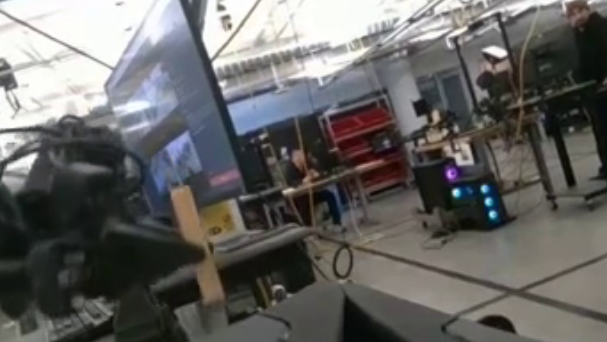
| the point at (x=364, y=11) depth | 17.5 feet |
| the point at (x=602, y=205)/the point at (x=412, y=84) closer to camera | The point at (x=602, y=205) |
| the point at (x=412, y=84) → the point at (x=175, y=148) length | 14.8 feet |
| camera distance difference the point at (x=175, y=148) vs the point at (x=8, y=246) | 2.6 feet |
